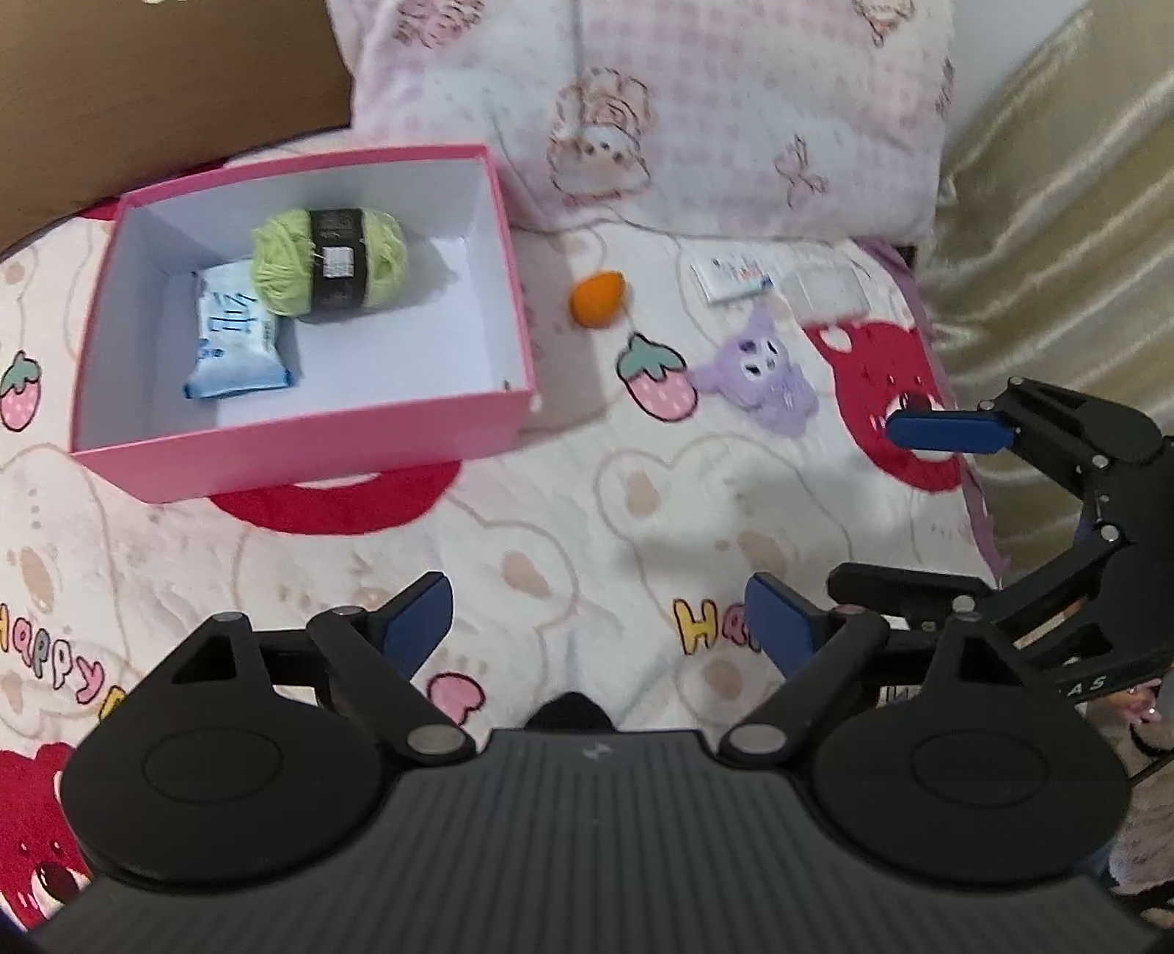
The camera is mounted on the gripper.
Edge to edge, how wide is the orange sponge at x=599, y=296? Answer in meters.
around 0.048 meters
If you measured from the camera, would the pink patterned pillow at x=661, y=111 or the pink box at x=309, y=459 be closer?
the pink box
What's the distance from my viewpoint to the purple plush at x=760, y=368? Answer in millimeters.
around 440 millimeters
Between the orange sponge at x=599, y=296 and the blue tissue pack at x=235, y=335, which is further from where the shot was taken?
the orange sponge
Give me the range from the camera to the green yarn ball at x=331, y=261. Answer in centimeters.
around 33.1 centimeters
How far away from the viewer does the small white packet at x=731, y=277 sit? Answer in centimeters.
around 48.5 centimeters
